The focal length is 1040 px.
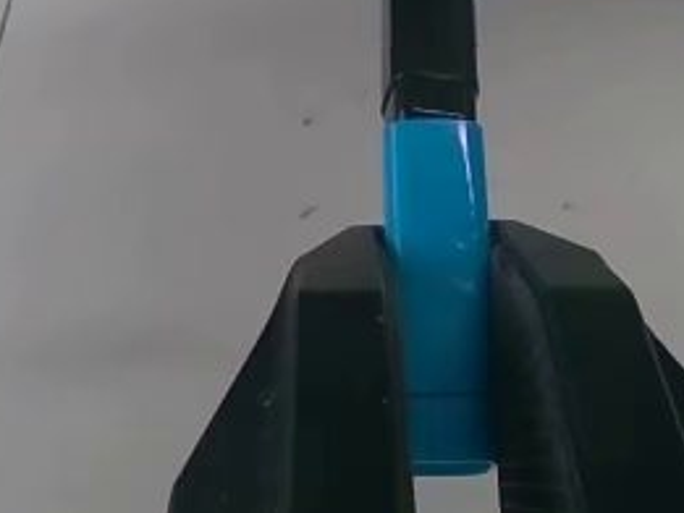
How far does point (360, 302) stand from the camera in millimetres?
80

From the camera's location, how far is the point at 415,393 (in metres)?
0.09

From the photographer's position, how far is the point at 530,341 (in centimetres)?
7.9

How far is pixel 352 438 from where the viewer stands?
6.8cm

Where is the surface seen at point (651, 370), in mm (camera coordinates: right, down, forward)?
(22, 8, 73)

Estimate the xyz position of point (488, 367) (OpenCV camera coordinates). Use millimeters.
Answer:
(13, 10, 93)

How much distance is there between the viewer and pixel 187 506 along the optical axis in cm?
6.8

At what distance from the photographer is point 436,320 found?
0.309 ft

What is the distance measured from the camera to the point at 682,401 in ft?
0.24

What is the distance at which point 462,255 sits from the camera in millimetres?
96

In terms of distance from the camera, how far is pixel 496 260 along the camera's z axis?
94mm

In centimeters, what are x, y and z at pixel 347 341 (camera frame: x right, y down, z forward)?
(0.0, 0.6, 7.6)
